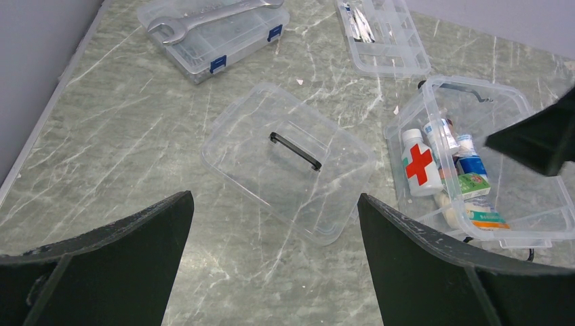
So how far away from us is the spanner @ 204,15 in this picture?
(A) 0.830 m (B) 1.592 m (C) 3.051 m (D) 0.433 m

(D)

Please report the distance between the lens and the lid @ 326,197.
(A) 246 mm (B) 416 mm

(B)

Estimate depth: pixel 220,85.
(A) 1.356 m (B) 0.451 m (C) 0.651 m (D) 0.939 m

(B)

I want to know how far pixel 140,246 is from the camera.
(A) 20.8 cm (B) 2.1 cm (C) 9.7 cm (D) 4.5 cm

(C)

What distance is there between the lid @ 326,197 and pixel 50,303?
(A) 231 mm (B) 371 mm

(B)

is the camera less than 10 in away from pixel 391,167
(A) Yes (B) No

(B)

